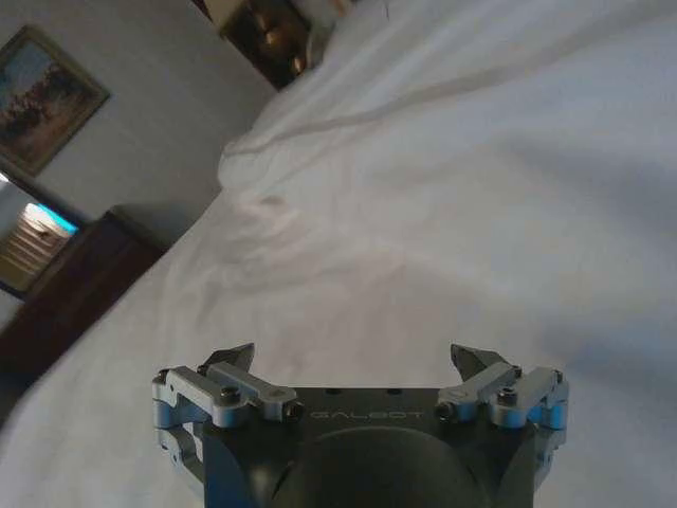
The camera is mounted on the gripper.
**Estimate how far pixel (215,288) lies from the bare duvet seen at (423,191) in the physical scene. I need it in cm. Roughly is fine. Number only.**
46

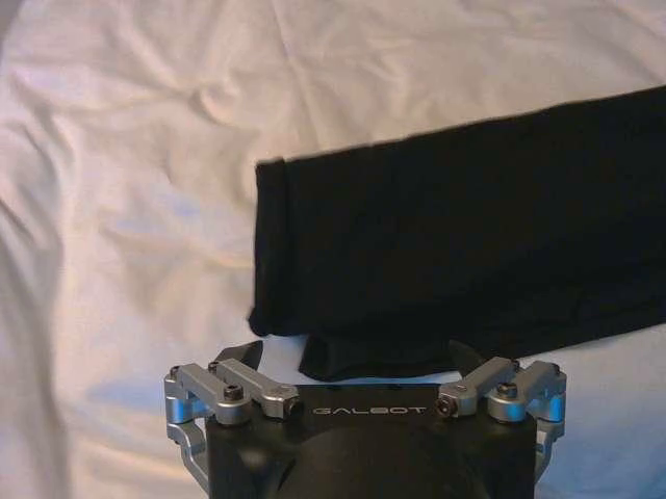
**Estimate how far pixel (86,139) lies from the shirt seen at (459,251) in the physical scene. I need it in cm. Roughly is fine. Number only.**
37

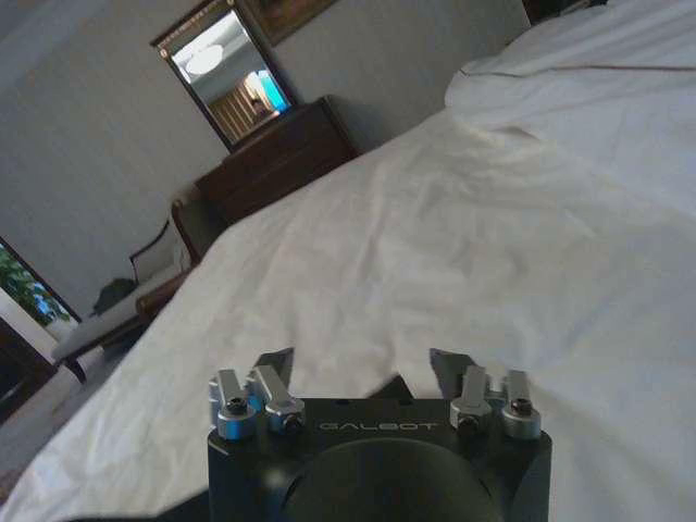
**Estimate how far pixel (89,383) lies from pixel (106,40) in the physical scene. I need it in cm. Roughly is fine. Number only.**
269

